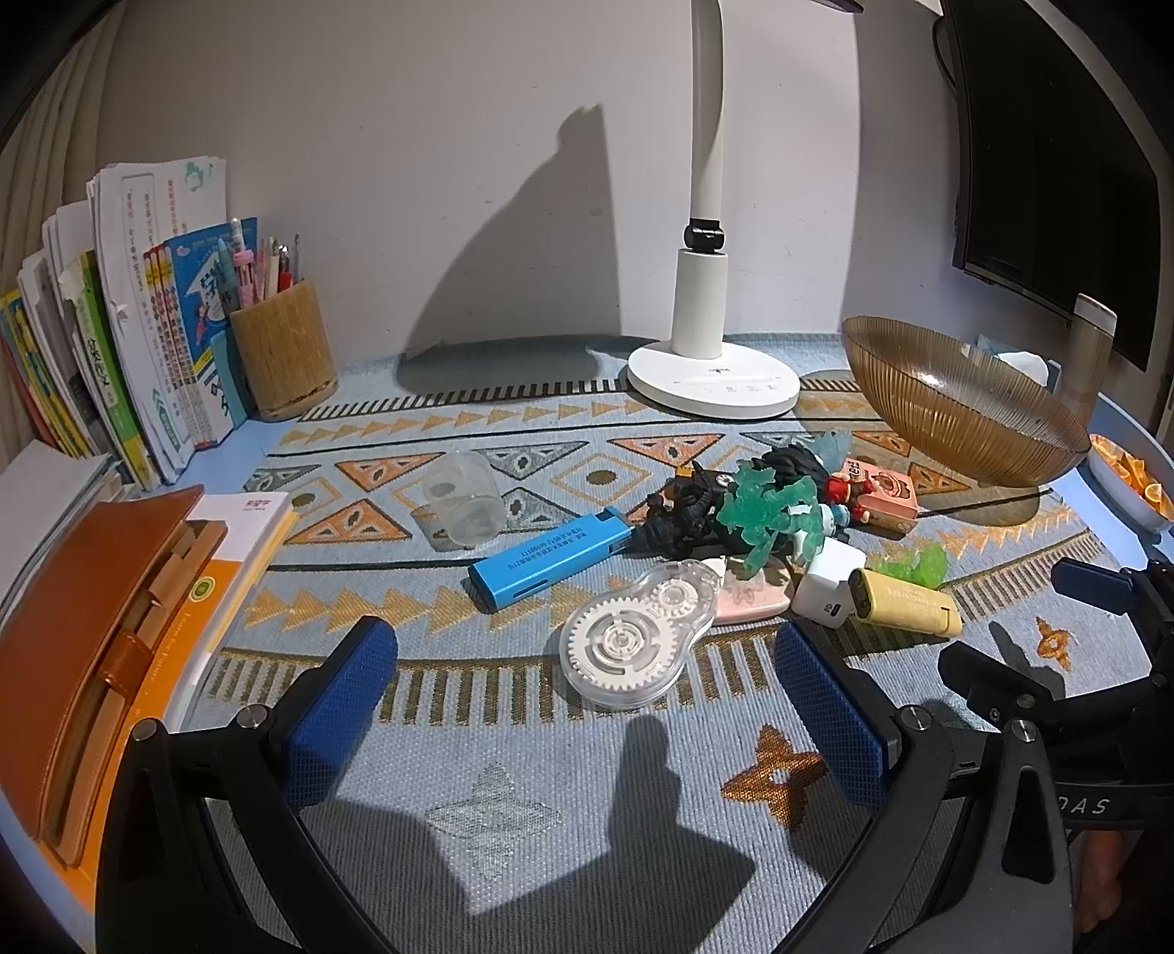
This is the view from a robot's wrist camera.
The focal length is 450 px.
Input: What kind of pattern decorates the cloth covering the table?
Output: The cloth has a geometric pattern of triangles, diamonds and striped bands.
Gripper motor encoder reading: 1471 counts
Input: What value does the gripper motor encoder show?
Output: The gripper motor encoder shows 1471 counts.
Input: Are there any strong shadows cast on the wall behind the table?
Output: Yes, a large dark shadow falls on the wall to the left of the lamp.
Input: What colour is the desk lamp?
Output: The desk lamp is white, with a small black joint on its stem.
Input: Along whichever side is longest, how long is the blue lighter-shaped stick located at (547, 562)? No need to be exact.
Output: About 8 centimeters.
